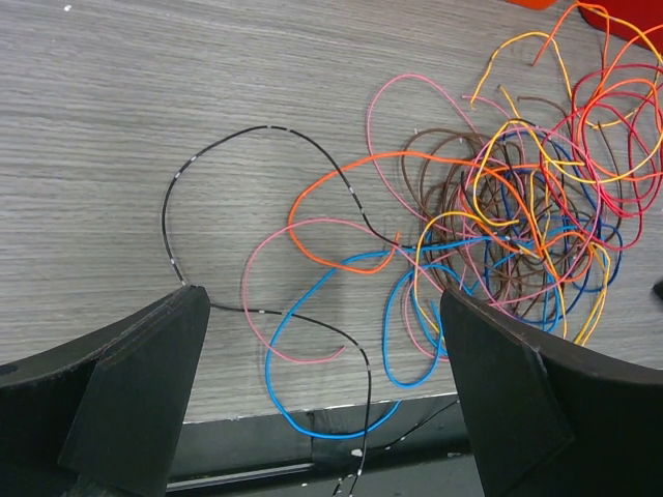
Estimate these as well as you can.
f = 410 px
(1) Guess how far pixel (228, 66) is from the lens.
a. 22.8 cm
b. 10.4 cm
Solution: a. 22.8 cm
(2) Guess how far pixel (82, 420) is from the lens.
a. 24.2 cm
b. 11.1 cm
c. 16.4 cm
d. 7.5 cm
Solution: d. 7.5 cm
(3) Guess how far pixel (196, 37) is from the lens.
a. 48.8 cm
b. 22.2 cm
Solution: b. 22.2 cm
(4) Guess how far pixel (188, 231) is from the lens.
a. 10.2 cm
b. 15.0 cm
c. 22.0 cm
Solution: c. 22.0 cm
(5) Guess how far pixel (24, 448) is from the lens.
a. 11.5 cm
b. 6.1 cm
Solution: b. 6.1 cm
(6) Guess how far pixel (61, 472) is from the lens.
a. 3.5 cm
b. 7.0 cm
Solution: b. 7.0 cm
